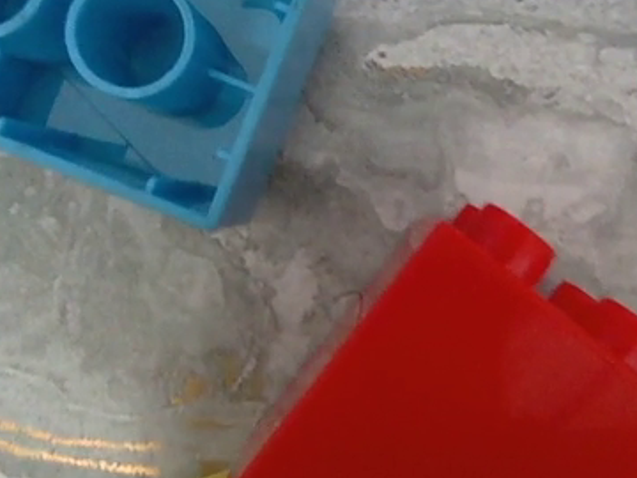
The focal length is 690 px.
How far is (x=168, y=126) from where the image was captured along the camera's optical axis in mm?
96

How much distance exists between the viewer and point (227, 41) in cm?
9.4

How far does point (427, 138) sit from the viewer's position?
9.3cm

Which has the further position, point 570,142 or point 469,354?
point 570,142

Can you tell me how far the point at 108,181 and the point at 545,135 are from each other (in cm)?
5.6

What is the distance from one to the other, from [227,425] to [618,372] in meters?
0.055

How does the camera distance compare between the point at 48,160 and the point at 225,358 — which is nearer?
the point at 48,160

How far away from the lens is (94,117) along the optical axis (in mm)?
96

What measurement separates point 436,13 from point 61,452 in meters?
0.078

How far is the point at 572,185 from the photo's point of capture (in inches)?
3.61

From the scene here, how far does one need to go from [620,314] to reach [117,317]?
6.5 cm

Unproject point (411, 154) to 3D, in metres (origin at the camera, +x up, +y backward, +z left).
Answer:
(0.011, -0.093, -0.013)

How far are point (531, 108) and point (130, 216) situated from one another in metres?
0.056

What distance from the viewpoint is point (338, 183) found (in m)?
0.094

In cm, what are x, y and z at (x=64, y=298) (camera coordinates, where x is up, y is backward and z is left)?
(-0.8, -9.8, 3.4)

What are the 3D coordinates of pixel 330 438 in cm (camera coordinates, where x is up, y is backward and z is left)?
(-1.9, -6.7, -0.1)

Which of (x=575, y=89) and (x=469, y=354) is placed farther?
(x=575, y=89)

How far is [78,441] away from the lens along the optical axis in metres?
0.099

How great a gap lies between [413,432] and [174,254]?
4.5cm

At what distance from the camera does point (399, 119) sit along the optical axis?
9.3cm

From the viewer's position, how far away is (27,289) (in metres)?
0.099
